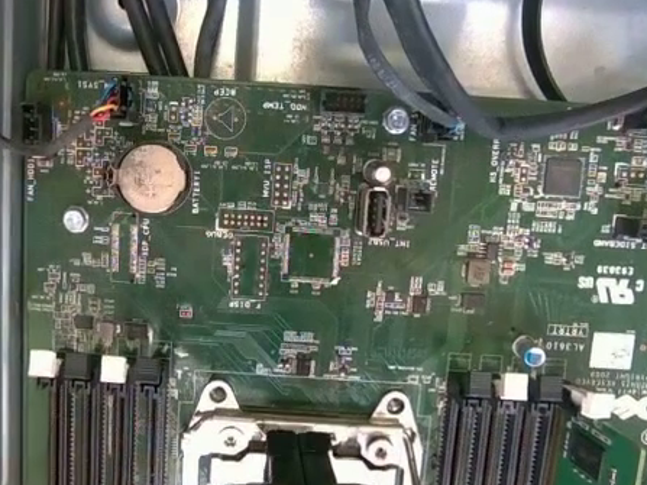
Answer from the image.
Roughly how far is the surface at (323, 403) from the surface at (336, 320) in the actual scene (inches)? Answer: Somewhere around 1.1 in.
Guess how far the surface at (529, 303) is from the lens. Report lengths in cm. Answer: Maybe 18.4 cm.
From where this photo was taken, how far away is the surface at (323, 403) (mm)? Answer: That's 183 mm.
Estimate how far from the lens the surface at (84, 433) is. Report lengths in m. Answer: Somewhere near 0.175 m.
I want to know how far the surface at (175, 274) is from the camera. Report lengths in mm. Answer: Roughly 173 mm from the viewpoint.
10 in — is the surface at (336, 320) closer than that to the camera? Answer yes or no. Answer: Yes.
